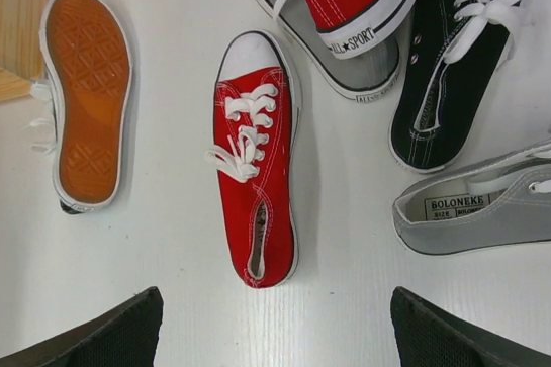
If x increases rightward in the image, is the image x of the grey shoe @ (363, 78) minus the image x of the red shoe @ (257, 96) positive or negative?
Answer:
positive
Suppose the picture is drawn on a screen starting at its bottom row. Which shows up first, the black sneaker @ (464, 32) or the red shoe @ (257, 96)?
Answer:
the red shoe
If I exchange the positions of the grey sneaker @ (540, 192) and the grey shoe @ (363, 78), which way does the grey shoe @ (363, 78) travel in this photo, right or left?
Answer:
right
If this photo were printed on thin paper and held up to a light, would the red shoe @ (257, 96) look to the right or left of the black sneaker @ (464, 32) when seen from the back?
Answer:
right
